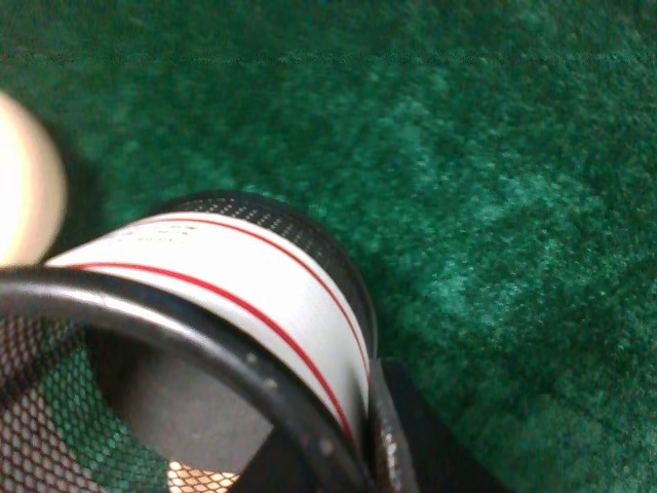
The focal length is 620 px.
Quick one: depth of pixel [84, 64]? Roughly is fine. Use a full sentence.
The distance between the lens and pixel [84, 64] is 0.27 m.

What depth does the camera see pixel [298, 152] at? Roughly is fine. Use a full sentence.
Seen from the camera, pixel [298, 152] lies at a depth of 0.29 m.

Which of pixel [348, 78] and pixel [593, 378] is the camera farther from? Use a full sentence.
Of pixel [348, 78] and pixel [593, 378], the one with the larger depth is pixel [593, 378].

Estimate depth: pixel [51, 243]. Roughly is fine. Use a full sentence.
Pixel [51, 243] appears at a camera distance of 0.29 m.

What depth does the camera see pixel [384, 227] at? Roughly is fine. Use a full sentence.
Relative to the camera, pixel [384, 227] sits at a depth of 0.31 m.

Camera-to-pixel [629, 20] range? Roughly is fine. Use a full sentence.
The image puts pixel [629, 20] at a depth of 0.29 m.

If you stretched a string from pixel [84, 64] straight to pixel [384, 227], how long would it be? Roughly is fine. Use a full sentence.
A string stretched from pixel [84, 64] to pixel [384, 227] would measure 0.15 m.

